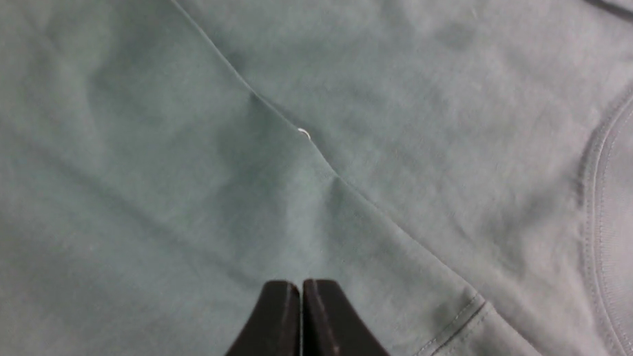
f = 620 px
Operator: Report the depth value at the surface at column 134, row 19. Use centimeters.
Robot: 23.8 cm
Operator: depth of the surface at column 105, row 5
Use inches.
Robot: 9.3 in
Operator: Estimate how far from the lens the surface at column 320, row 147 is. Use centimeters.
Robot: 24.2 cm
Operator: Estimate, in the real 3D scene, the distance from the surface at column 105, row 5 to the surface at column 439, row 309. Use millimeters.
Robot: 171 mm
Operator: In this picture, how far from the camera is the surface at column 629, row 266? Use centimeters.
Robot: 25.7 cm
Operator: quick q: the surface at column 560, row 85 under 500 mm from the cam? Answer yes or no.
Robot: yes
